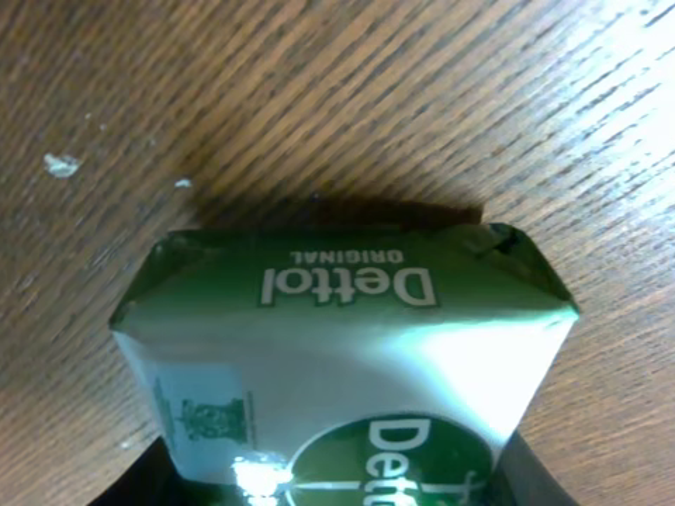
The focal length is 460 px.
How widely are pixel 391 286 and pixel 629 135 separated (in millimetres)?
42

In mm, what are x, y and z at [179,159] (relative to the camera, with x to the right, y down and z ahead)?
(-24, -14, 67)

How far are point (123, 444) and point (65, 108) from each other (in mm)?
82

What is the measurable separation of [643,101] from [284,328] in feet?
0.188

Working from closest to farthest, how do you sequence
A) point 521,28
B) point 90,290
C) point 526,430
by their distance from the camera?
point 521,28 → point 90,290 → point 526,430

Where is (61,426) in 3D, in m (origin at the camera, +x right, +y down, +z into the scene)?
(-0.066, 0.041, 0.103)

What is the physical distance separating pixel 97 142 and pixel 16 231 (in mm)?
24

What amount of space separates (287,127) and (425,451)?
4.8 cm

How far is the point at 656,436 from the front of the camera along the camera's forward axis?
108 millimetres

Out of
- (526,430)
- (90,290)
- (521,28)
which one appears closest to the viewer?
(521,28)

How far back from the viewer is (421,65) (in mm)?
61

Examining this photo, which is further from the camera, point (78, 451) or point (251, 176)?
point (78, 451)

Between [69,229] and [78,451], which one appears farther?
[78,451]

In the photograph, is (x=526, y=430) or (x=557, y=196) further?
(x=526, y=430)

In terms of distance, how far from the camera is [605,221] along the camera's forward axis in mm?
75

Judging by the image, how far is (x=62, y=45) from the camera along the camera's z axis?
0.057m

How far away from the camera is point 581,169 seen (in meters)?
0.070

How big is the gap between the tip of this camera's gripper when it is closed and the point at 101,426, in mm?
49

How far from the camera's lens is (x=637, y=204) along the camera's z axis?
2.90 inches

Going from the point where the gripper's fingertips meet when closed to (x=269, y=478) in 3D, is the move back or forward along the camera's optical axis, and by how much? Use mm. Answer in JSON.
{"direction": "back", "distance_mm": 32}

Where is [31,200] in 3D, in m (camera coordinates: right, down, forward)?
(-0.049, -0.009, 0.070)

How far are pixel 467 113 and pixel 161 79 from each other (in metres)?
0.043

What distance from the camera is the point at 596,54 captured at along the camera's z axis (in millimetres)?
61

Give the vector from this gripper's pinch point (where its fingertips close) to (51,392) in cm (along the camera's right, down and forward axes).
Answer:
(-5.6, -0.3, 0.2)

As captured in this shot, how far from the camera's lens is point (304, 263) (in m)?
0.060

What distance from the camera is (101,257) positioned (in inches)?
3.01

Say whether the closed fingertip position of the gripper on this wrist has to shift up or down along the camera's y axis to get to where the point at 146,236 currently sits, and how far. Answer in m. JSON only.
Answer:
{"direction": "up", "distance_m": 0.037}
